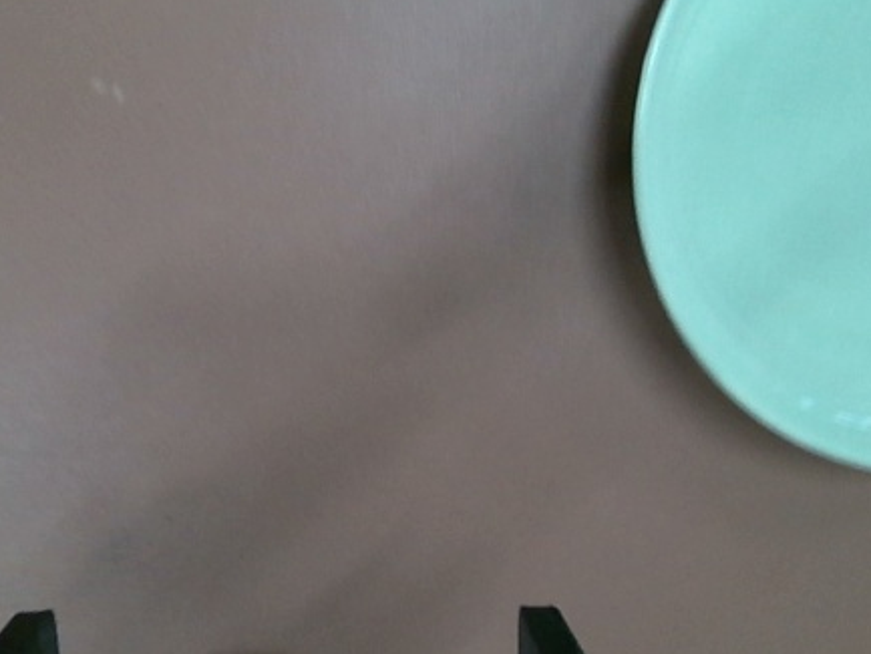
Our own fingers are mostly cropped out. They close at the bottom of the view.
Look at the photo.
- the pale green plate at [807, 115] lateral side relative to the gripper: Right
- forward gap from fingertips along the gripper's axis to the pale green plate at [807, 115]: 8.5 centimeters
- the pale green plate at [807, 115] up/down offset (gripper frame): Up 11.9 centimeters
